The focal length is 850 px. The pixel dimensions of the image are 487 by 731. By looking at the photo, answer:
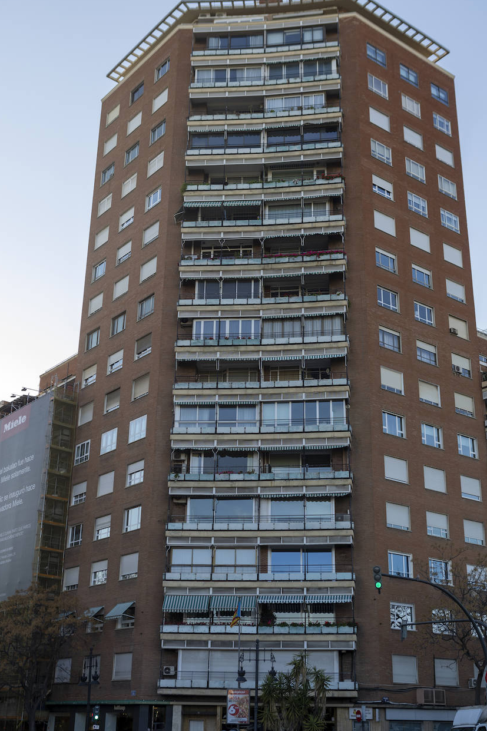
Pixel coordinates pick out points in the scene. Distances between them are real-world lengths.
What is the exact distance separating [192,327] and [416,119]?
22.7 meters

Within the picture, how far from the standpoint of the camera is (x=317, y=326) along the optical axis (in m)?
49.9

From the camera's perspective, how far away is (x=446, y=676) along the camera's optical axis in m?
44.8

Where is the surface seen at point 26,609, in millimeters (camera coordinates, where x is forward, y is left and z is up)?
(46385, 11921, -13407)

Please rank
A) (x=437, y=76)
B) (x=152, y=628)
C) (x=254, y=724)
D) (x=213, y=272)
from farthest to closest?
(x=437, y=76)
(x=213, y=272)
(x=152, y=628)
(x=254, y=724)

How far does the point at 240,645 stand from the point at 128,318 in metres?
22.6

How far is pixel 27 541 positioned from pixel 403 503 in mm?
23487

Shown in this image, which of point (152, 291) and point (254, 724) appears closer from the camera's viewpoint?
point (254, 724)

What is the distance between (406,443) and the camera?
48293mm

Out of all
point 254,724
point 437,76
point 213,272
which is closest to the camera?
point 254,724

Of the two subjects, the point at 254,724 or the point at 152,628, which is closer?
the point at 254,724

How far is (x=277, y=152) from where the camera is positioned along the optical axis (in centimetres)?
5431

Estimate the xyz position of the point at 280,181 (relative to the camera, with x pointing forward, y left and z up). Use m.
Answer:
(53.44, -2.30, 11.55)

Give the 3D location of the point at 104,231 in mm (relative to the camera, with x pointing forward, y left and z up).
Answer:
(61047, 9975, 9592)

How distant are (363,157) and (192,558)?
89.5 feet

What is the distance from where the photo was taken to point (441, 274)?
182ft

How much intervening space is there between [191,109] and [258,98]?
182 inches

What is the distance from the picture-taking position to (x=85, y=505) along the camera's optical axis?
173ft

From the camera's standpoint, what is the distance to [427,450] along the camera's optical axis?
4937 centimetres

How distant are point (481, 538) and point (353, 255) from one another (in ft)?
61.2

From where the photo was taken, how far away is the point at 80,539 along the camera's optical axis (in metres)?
52.2

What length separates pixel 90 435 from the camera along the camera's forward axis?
54.7 m

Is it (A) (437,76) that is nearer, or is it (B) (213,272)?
(B) (213,272)
